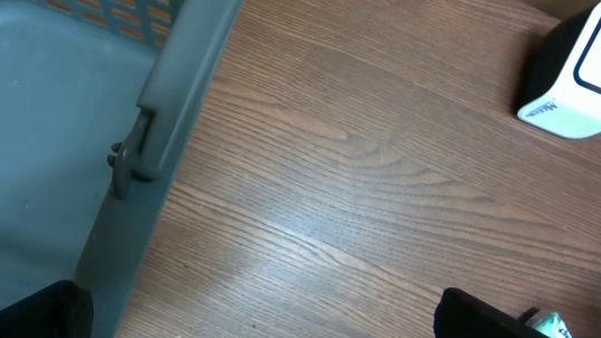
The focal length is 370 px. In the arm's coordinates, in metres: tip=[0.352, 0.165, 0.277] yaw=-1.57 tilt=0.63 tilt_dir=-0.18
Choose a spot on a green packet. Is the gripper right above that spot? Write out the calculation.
Green packet: pixel (547, 323)
Spot straight below the gripper: (222, 251)
Offset right in the picture: about 0.338 m
Offset up in the picture: about -0.074 m
Picture right, in the arm's axes = (cos(yaw), sin(yaw)) = (cos(-1.57), sin(-1.57)) = (0.001, -1.000)
Picture up, in the arm's axes = (-sin(yaw), cos(yaw)) = (1.000, 0.001)
Move = offset right * picture right + offset up * picture up = 0.338 * (0.001, -1.000) + (-0.074) * (1.000, 0.001) = (-0.074, -0.338) m
New position = tip + move = (0.352, 0.165) + (-0.074, -0.338) = (0.278, -0.173) m
Length of the move = sqrt((-0.074)^2 + (-0.338)^2) = 0.346 m
Lined up (within 0.02 m)? 0.346 >= 0.02, so no
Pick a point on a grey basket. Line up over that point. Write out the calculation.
Grey basket: pixel (38, 50)
Spot straight below the gripper: (222, 251)
Offset right in the picture: about -0.196 m
Offset up in the picture: about 0.205 m
Picture right, in the arm's axes = (cos(yaw), sin(yaw)) = (cos(-1.57), sin(-1.57)) = (0.001, -1.000)
Picture up, in the arm's axes = (-sin(yaw), cos(yaw)) = (1.000, 0.001)
Move = offset right * picture right + offset up * picture up = -0.196 * (0.001, -1.000) + 0.205 * (1.000, 0.001) = (0.205, 0.196) m
New position = tip + move = (0.352, 0.165) + (0.205, 0.196) = (0.557, 0.361) m
Length of the move = sqrt(0.205^2 + 0.196^2) = 0.284 m
Already lined up (within 0.02 m)? 0.284 >= 0.02, so no
